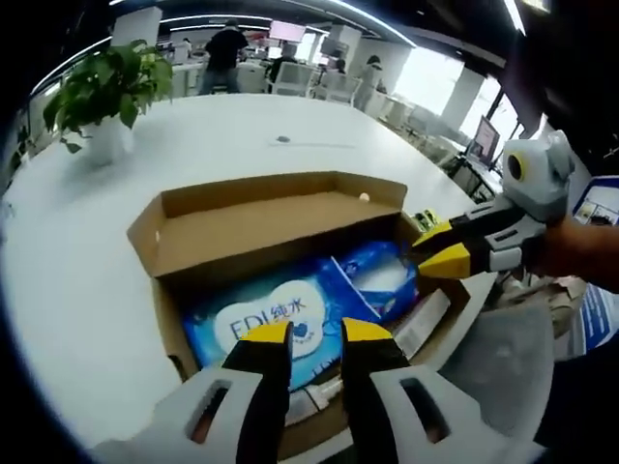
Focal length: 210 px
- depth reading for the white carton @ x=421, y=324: 180 millimetres.
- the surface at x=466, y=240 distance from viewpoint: 147 millimetres.
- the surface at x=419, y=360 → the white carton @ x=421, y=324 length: 48 millimetres.
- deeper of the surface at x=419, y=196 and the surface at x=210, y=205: The surface at x=419, y=196.
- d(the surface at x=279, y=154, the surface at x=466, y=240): 420 millimetres.
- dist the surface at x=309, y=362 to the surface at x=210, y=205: 238 millimetres.
